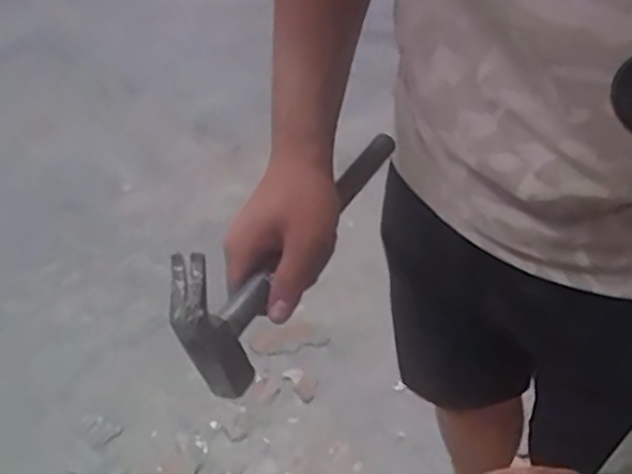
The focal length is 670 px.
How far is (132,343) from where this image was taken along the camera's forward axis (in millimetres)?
1664

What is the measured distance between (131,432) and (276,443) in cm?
32.2

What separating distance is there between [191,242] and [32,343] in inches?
21.88

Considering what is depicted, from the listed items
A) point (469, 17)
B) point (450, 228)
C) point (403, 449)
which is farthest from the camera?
point (403, 449)

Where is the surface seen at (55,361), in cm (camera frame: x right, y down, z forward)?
(-63.0, 30.1, 162.7)

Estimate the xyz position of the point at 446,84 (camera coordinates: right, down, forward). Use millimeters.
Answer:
(92, -108, 475)

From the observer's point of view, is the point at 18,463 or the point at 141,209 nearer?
the point at 18,463

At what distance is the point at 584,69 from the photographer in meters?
0.290

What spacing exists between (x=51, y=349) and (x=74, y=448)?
32.7cm

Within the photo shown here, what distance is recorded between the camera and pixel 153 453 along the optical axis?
4.574 ft

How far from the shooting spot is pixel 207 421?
4.710 feet

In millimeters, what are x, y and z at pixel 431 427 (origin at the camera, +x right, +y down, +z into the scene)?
(231, 382, 1353)

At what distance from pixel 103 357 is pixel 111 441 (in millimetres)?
262

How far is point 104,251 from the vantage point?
1.989 m

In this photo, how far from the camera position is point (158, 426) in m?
1.446

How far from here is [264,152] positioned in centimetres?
233.4

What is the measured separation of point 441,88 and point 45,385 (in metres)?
1.383

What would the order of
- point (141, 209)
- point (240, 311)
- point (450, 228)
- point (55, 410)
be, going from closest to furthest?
point (240, 311)
point (450, 228)
point (55, 410)
point (141, 209)

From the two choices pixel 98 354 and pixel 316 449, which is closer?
pixel 316 449

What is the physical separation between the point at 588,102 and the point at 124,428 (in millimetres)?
1357

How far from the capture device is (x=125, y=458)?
4.570ft

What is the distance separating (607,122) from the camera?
0.309 m

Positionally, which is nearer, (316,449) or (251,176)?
(316,449)
